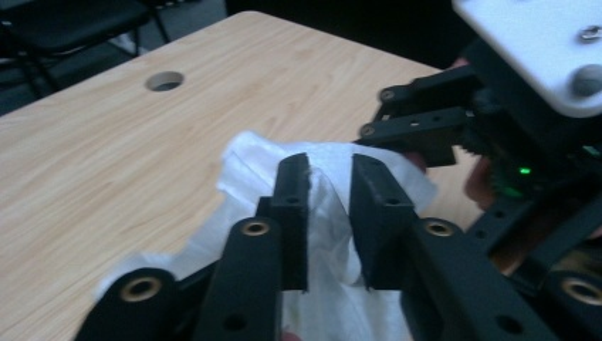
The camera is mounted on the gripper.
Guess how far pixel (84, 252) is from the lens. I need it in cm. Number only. 23.8
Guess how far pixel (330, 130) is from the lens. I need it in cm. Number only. 33.8
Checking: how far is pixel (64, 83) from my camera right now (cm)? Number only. 144.7
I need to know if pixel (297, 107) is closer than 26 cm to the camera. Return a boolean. False
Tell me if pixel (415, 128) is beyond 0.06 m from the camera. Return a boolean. True
